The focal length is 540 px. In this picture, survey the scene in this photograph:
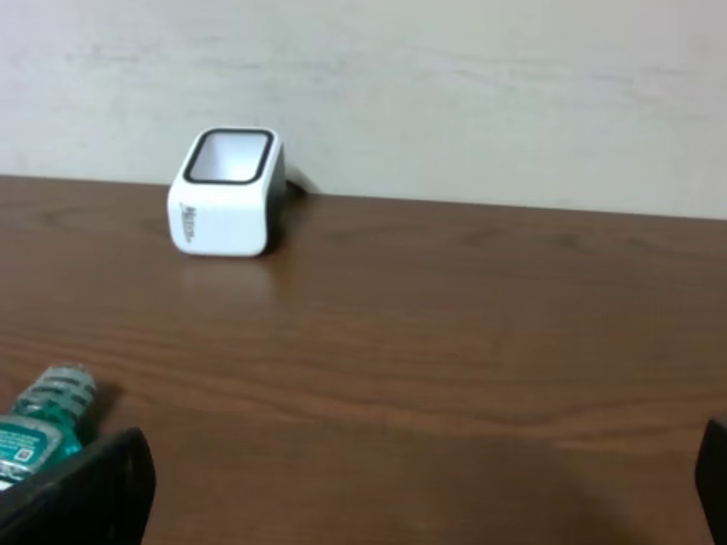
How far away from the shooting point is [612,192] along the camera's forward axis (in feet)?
1.787

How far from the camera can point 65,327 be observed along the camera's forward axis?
0.419 metres

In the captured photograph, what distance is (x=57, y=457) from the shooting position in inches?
10.49

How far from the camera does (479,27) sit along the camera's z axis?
19.58 inches

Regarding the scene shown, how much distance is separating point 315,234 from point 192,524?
31.6 cm

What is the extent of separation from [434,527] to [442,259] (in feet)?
0.885

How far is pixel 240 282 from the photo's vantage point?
1.532ft

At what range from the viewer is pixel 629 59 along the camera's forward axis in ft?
1.580

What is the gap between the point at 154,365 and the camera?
1.241 ft

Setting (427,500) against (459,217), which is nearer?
(427,500)

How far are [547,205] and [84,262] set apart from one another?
45.3 cm

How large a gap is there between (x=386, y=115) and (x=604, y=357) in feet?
1.070

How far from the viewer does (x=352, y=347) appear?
387 mm

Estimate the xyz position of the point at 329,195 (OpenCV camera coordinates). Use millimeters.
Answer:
(-37, -87, 620)

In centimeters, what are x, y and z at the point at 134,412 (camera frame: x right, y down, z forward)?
(-13.8, 8.5, 34.0)

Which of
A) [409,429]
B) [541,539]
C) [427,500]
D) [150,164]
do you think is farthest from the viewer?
[150,164]

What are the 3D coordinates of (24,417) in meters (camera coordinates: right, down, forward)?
(-0.167, 0.072, 0.282)

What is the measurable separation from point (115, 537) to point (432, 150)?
51.8 cm

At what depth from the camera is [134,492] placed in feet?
0.306

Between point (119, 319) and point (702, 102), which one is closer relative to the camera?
point (119, 319)

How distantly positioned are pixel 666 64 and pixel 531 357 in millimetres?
319

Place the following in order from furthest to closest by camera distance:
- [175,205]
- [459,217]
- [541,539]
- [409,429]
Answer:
[459,217], [175,205], [409,429], [541,539]

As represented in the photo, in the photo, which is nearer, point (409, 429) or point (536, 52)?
point (409, 429)
